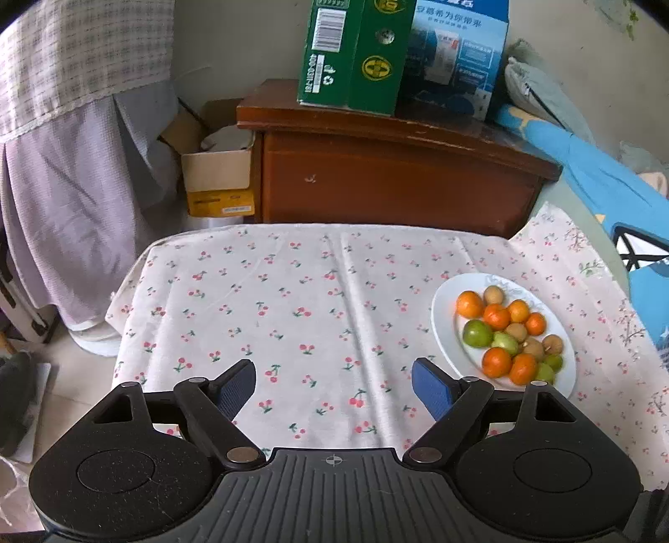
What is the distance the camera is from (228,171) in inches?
18.81

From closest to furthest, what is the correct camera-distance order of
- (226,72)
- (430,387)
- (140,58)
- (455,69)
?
(430,387) → (140,58) → (455,69) → (226,72)

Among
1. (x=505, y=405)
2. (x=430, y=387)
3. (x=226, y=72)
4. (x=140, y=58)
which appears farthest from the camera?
(x=226, y=72)

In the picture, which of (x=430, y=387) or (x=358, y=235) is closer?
(x=430, y=387)

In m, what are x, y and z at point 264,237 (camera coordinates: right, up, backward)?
(-0.091, 0.066, -0.391)

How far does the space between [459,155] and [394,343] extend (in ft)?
0.89

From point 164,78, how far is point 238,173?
24.9 cm

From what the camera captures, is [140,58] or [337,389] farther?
[140,58]

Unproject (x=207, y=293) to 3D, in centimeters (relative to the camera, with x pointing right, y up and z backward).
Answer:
(-13.7, -0.5, -31.4)

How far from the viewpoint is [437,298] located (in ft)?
1.10

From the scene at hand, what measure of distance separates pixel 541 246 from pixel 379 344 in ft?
1.12

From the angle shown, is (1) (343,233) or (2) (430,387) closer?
(2) (430,387)

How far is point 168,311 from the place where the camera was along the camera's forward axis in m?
0.29

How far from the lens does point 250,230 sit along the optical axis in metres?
0.39

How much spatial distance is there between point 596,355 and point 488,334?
21.0 centimetres

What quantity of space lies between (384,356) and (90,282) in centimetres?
51.1

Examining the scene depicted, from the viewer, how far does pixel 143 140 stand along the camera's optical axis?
1.216 ft

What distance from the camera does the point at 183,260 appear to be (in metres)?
0.34

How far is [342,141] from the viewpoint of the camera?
1.149ft

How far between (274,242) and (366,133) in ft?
0.58

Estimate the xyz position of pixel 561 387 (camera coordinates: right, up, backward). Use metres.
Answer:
(0.248, -0.108, -0.264)

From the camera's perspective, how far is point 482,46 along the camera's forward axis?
15.92 inches

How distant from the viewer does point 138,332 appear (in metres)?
0.26
